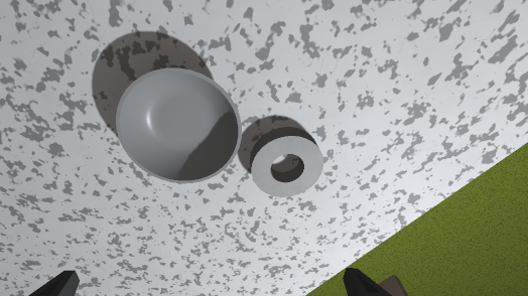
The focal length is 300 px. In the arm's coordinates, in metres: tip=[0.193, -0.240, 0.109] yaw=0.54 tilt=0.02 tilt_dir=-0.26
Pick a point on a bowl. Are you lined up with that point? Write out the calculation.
Bowl: at (178, 125)
Where the gripper would land: (218, 73)
Gap right in the image ≈ -0.037 m
Gap up in the image ≈ -0.044 m
Image right, in the arm's axes = (cos(yaw), sin(yaw)) = (cos(0.54), sin(0.54)) = (0.858, 0.514)
Image up, in the arm's axes = (-sin(yaw), cos(yaw)) = (-0.514, 0.858)
Move = gap right × image right + gap up × image up = -0.037 × (0.858, 0.514) + (-0.044) × (-0.514, 0.858) = (-0.009, -0.057) m
Goal = tip + move = (0.193, -0.240) + (-0.009, -0.057) = (0.184, -0.297) m
Length of the move = √((-0.009)² + (-0.057)²) = 0.058 m
Lined up (within 0.02 m)? 0.058 ≥ 0.02, so no
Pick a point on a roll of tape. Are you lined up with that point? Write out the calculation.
Roll of tape: at (280, 146)
Where the gripper would land: (218, 73)
Gap right in the image ≈ 0.055 m
Gap up in the image ≈ -0.058 m
Image right, in the arm's axes = (cos(yaw), sin(yaw)) = (cos(0.54), sin(0.54)) = (0.858, 0.514)
Image up, in the arm's axes = (-sin(yaw), cos(yaw)) = (-0.514, 0.858)
Move = gap right × image right + gap up × image up = 0.055 × (0.858, 0.514) + (-0.058) × (-0.514, 0.858) = (0.077, -0.021) m
Goal = tip + move = (0.193, -0.240) + (0.077, -0.021) = (0.270, -0.261) m
Length of the move = √(0.077² + (-0.021)²) = 0.080 m
Lined up (within 0.02 m)? 0.080 ≥ 0.02, so no
